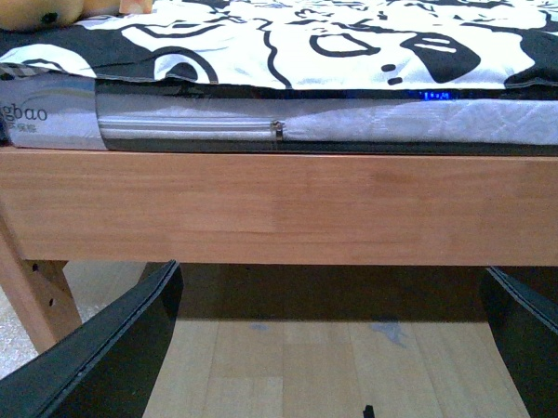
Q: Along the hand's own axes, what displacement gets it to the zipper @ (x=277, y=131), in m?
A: left: 0.030; down: 0.069; forward: 0.314
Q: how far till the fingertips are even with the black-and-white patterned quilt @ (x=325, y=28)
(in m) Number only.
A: 0.440
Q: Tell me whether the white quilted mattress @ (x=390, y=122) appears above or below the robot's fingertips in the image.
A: above
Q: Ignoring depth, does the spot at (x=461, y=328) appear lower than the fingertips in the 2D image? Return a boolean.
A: true
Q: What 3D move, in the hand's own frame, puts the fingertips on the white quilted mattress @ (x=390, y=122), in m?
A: right: 0.092; down: 0.057; forward: 0.310
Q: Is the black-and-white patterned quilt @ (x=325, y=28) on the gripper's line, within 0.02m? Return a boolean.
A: false
